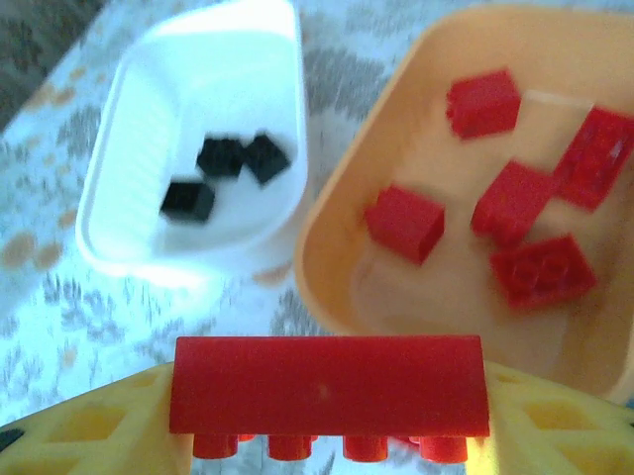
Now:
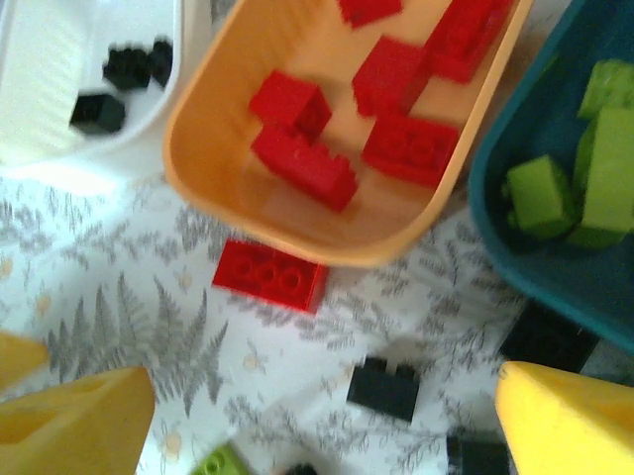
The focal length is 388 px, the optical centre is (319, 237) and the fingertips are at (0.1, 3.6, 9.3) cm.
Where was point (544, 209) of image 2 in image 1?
out of view
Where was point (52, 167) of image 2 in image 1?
[154, 267]
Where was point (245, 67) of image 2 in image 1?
[364, 180]
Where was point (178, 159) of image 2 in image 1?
[308, 278]
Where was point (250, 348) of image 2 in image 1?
out of view
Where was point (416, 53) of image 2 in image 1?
[545, 180]
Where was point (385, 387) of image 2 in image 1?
out of view
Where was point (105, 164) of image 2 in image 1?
[208, 266]
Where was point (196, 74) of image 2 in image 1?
[325, 192]
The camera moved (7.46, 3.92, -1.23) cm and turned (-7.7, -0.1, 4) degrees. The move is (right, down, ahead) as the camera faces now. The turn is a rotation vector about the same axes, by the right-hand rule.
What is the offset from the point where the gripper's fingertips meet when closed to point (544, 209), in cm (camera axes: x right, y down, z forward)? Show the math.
Same point in image 1: out of view, so can't triangulate
Depth by eye ≈ 18.1 cm
Right of the camera = (x - centre x) × depth / focal length = (544 - 319) × 18.1 / 388 = 10.5 cm
Down from the camera = (y - centre y) × depth / focal length = (209 - 237) × 18.1 / 388 = -1.3 cm
From the fingertips = (right, down, depth) - fingertips = (10.5, -1.3, 18.1) - (0.1, 3.6, 9.3) = (10.4, -4.9, 8.8) cm
Between the fingers? no
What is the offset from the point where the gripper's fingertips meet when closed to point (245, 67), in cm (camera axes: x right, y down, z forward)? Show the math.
Same point in image 1: (364, 180)
Lens distortion: small
Corrected for the turn = (364, 180) rotated by (7.7, 0.1, -4) degrees = (360, 122)
Shift in x = 360 - 245 = 115 px
Pixels from centre = 360 - 319 = 41 px
Depth = (focal length × move right - pixels from centre × move ahead) / shift = (388 × 7.46 - 41 × (-1.23)) / 115 = (2894.48 - (-50.43)) / 115 = 2944.91 / 115 = 25.6 cm
Right of the camera = (x - centre x) × depth / focal length = (245 - 319) × 25.6 / 388 = -4.9 cm
Down from the camera = (y - centre y) × depth / focal length = (67 - 237) × 25.6 / 388 = -11.2 cm
From the fingertips = (right, down, depth) - fingertips = (-4.9, -11.2, 25.6) - (0.1, 3.6, 9.3) = (-5.0, -14.8, 16.3) cm
Between the fingers? no
